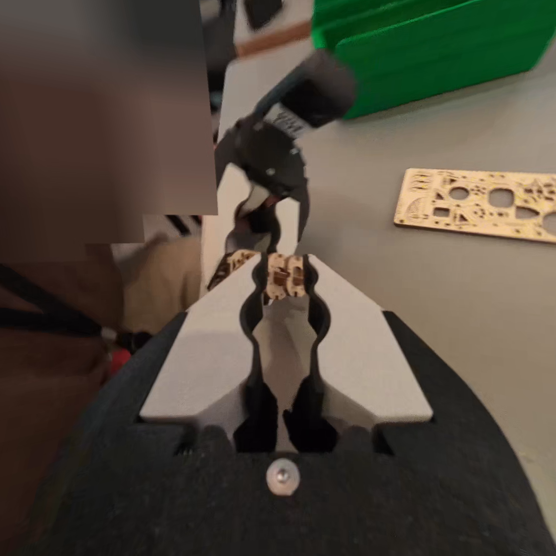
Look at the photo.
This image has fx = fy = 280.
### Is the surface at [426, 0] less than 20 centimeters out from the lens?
no

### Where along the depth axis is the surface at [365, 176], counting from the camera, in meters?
~0.355 meters

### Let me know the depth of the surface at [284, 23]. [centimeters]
~60.2 centimeters

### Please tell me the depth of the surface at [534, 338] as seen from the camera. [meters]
~0.215 meters

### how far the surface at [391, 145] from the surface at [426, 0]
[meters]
~0.300 meters

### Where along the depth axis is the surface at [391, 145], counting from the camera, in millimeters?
~371 millimeters

